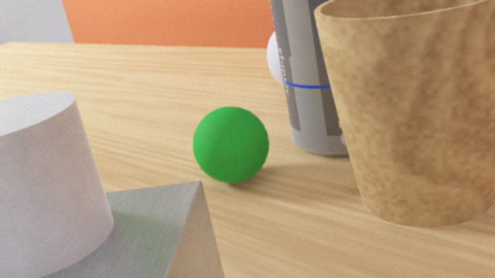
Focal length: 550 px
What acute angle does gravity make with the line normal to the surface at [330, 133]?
90 deg
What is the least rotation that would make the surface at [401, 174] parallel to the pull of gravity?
7 deg
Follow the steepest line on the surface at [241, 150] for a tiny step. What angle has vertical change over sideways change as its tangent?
79 deg
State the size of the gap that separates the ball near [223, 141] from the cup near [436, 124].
46 millimetres
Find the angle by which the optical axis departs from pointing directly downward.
69 deg
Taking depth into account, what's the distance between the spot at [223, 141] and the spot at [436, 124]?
106 millimetres
